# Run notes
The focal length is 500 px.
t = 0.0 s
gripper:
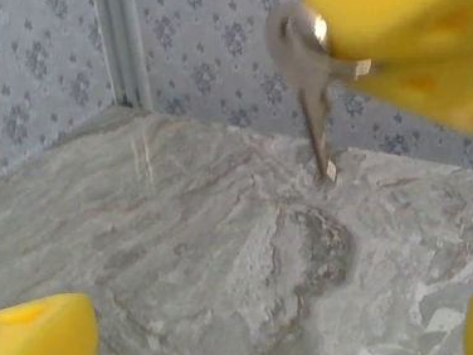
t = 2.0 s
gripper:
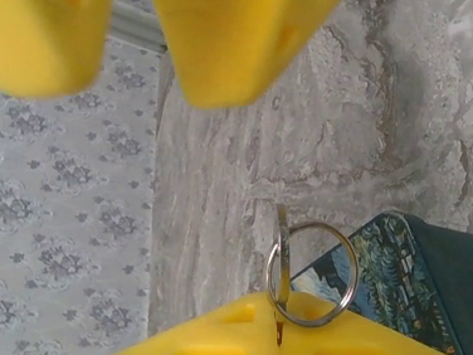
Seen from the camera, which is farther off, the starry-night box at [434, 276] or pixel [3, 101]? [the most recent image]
pixel [3, 101]
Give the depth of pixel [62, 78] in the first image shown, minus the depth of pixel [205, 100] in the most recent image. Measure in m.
0.599 m
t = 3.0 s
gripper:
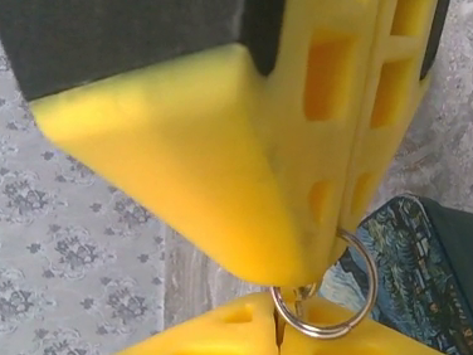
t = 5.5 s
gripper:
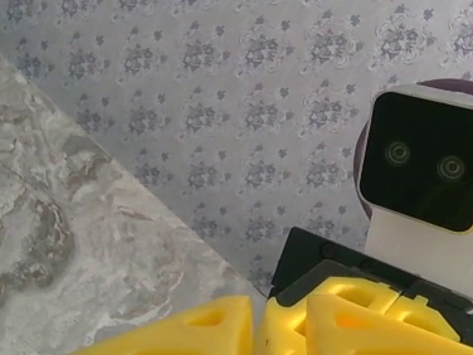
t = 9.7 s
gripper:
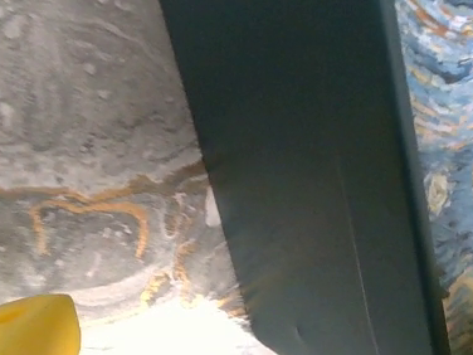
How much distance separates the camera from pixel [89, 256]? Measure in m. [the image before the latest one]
~0.538 m
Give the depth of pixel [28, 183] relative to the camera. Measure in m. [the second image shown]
~0.614 m
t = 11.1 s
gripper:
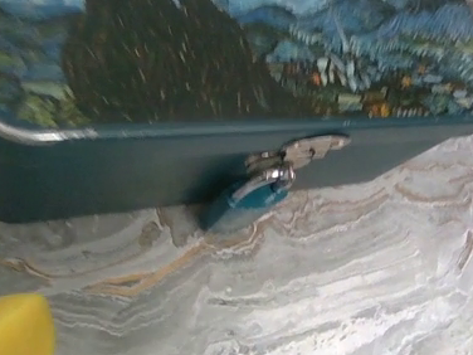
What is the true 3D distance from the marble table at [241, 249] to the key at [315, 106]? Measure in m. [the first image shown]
~0.396 m
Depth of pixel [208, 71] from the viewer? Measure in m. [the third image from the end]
~0.661 m
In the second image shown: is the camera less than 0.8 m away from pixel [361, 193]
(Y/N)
Y
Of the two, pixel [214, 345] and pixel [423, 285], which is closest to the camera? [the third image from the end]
pixel [214, 345]
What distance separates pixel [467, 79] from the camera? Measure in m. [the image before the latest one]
~0.078 m
